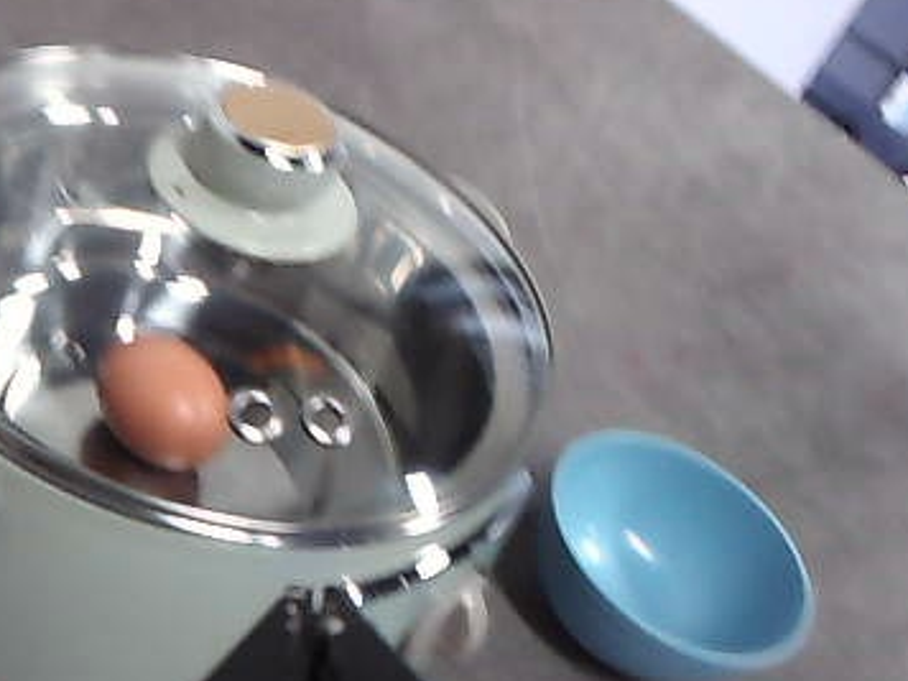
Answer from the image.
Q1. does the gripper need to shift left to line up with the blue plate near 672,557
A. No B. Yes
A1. A.

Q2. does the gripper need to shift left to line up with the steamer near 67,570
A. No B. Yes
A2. B.

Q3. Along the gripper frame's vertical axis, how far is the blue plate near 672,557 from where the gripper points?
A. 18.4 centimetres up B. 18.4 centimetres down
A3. B.

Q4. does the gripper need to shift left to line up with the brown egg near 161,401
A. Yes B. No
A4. A.

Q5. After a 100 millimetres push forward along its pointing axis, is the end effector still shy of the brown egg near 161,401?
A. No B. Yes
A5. B.

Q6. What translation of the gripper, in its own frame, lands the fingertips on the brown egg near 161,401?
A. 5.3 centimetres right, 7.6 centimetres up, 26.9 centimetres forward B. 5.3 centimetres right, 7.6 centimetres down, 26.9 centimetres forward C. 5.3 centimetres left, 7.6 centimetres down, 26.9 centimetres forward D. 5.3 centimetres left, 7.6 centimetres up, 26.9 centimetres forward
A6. C.

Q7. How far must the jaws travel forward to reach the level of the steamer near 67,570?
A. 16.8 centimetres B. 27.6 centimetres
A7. A.

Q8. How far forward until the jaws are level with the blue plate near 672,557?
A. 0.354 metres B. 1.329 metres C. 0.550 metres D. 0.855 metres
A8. A.

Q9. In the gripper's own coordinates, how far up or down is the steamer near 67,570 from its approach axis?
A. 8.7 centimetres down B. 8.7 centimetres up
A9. A.

